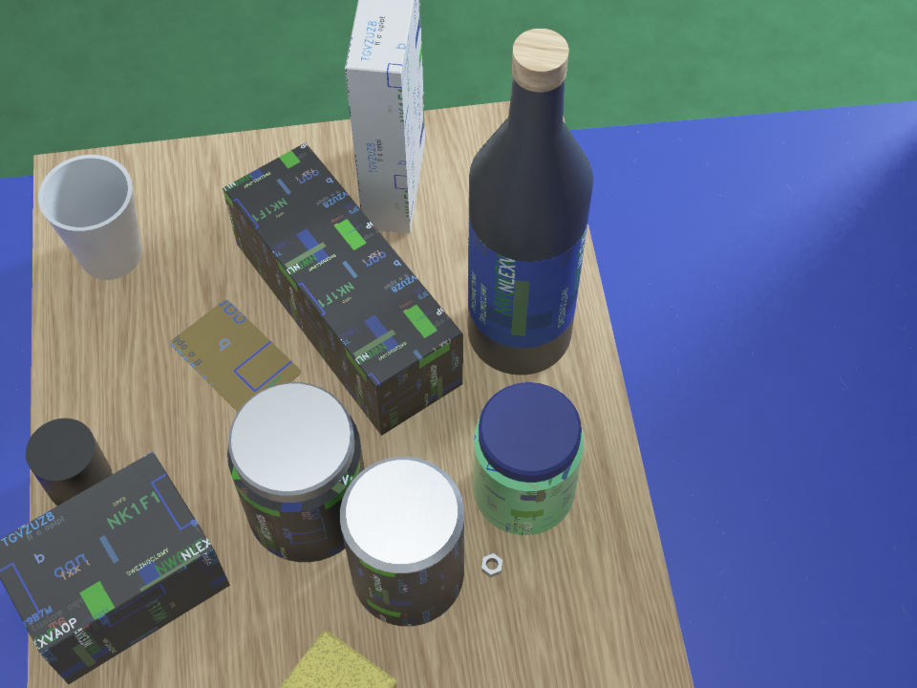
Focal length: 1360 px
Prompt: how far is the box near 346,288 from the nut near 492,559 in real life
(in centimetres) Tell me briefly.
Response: About 20.7 centimetres apart.

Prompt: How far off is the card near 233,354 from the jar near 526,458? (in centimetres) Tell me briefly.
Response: Around 26.0 centimetres, point to point.

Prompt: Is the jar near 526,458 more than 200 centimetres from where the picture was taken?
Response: nope

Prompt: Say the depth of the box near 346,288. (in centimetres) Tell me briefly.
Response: 92.1 centimetres from the camera.

